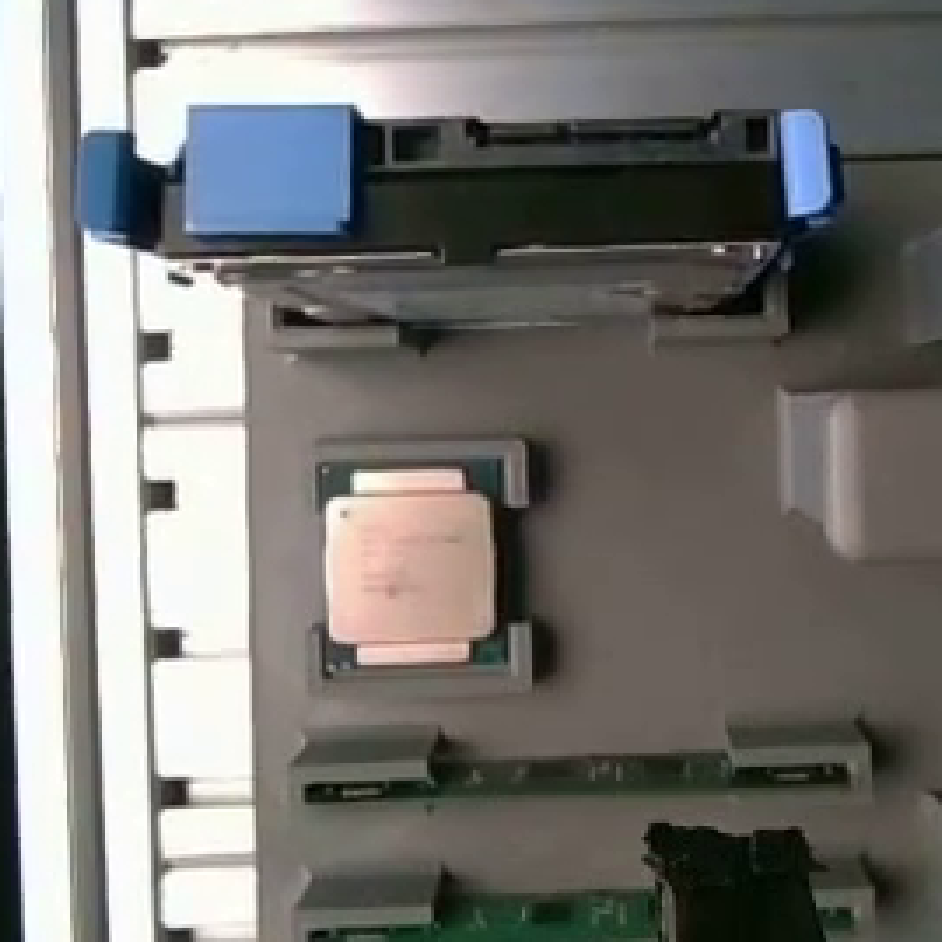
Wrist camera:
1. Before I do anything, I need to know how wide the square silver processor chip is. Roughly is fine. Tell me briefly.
Somewhere near 0.04 m.
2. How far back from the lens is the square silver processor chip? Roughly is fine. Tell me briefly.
Somewhere near 0.35 m.
